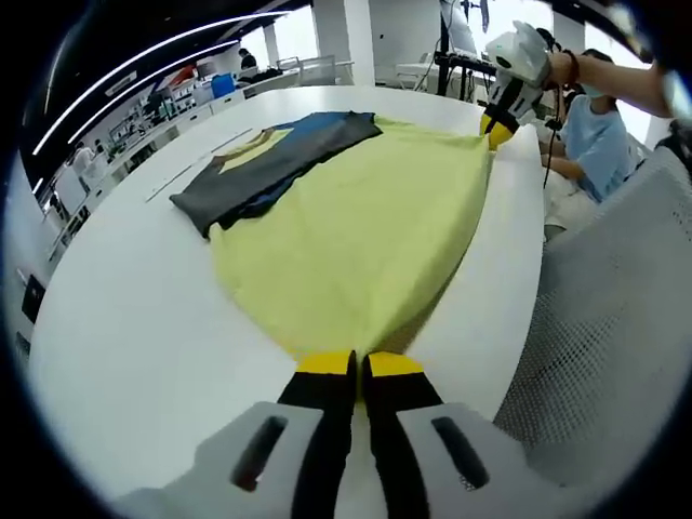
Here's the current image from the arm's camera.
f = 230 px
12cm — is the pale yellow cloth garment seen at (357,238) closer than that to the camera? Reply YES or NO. NO
